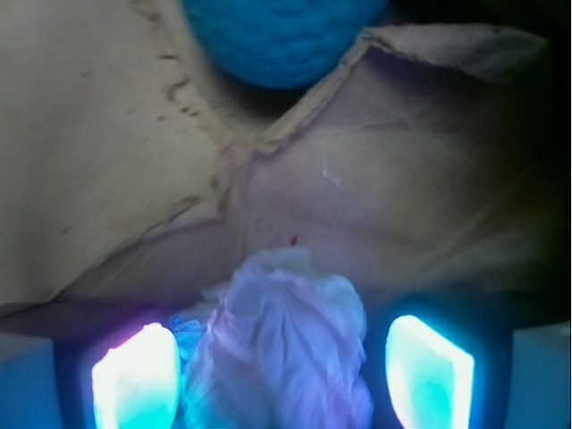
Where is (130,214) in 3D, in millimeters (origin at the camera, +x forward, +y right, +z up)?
(77, -37, 1)

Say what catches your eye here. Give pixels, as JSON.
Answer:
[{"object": "white paper", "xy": [281, 344]}]

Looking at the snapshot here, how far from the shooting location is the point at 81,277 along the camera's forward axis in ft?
0.258

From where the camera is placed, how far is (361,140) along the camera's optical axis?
2.54 inches

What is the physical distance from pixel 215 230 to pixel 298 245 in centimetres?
2.2

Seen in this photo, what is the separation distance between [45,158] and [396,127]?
0.290 feet

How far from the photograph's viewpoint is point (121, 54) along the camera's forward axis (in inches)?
2.80

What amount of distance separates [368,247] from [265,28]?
5.4 centimetres

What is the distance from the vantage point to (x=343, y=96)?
2.25 inches

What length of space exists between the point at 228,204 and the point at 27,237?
5.8 cm

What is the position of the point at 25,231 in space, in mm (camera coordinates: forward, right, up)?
(77, -68, -4)

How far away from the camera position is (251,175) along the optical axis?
0.068 metres

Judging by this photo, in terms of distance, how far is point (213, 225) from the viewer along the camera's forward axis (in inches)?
2.92

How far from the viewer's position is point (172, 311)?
0.078 m

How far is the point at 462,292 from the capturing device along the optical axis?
0.226ft
